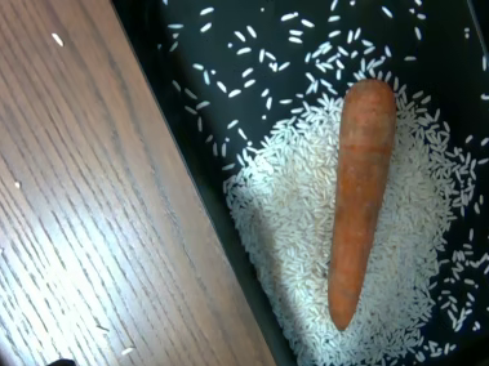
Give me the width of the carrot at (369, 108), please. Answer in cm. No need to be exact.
2 centimetres, roughly.
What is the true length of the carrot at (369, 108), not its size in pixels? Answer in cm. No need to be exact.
I'd guess 13 centimetres.
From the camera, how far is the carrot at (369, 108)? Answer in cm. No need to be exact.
Its depth is about 20 centimetres.
